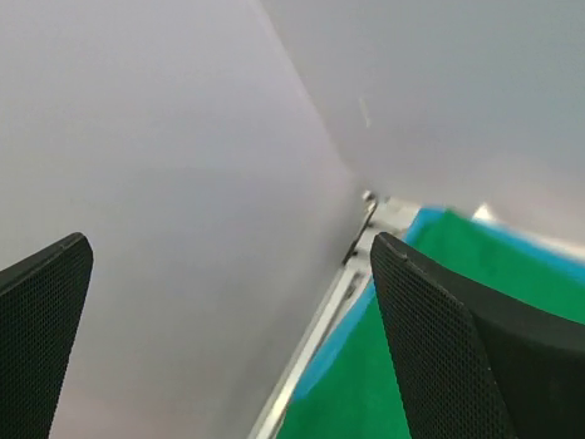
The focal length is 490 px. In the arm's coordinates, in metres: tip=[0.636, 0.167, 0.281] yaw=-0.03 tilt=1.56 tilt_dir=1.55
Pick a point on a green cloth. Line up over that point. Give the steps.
Green cloth: at (344, 432)
Where the gripper would land: (348, 372)
Offset right in the picture ≈ -0.005 m
Offset up in the picture ≈ -0.026 m
Picture right, in the arm's axes = (cos(yaw), sin(yaw)) = (cos(-0.03), sin(-0.03)) = (1.000, -0.030)
Picture up, in the arm's axes = (-sin(yaw), cos(yaw)) = (0.030, 1.000)
Move = offset right × picture right + offset up × picture up = -0.005 × (1.000, -0.030) + (-0.026) × (0.030, 1.000) = (-0.006, -0.026) m
Goal = tip + move = (0.636, 0.167) + (-0.006, -0.026) = (0.630, 0.141) m
Length of the move = √((-0.006)² + (-0.026)²) = 0.027 m
Already lined up (within 0.02 m)? 0.027 ≥ 0.02, so no
